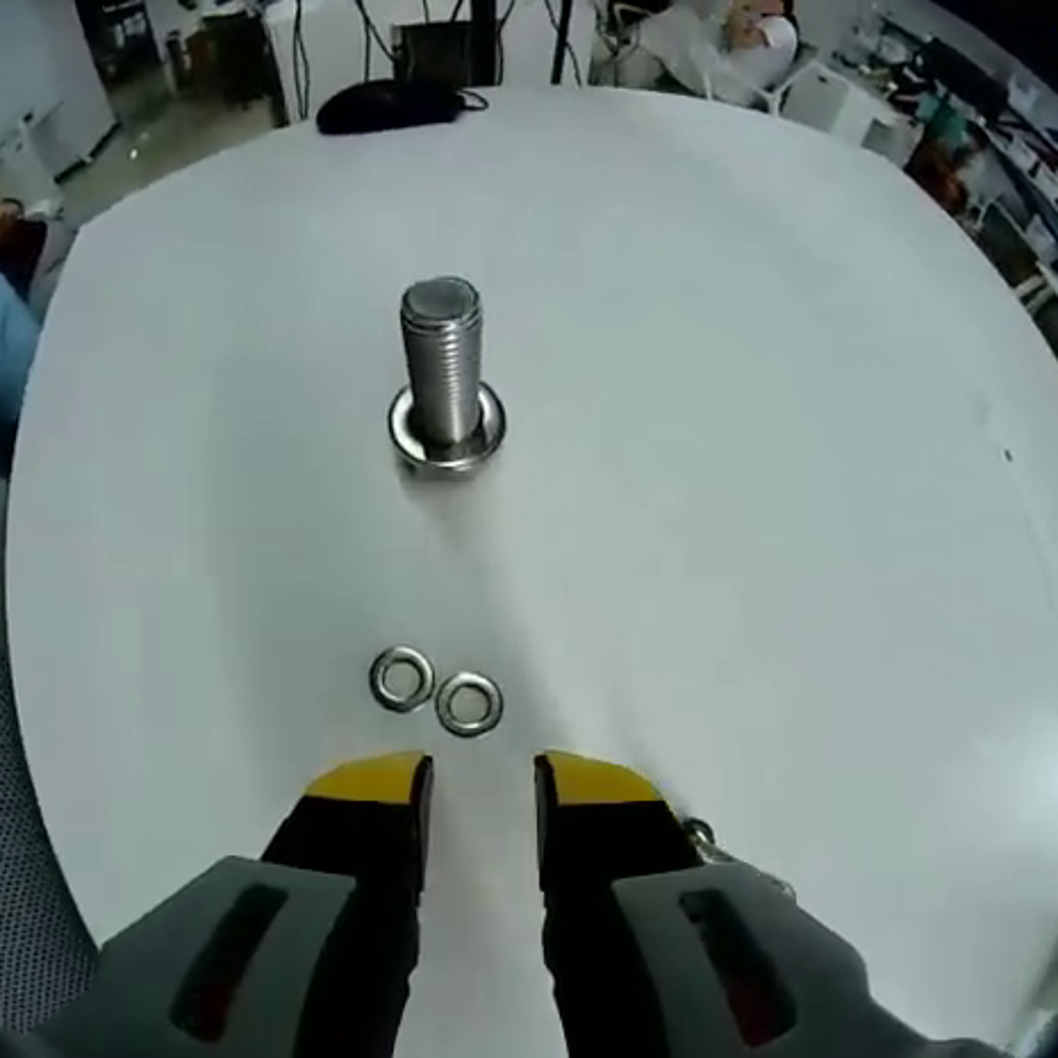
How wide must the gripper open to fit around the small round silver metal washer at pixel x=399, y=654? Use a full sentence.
A grasp on the small round silver metal washer at pixel x=399, y=654 requires a jaw opening of about 0.019 meters.

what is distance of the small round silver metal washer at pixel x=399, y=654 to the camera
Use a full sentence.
Seen from the camera, the small round silver metal washer at pixel x=399, y=654 lies at a depth of 0.138 meters.

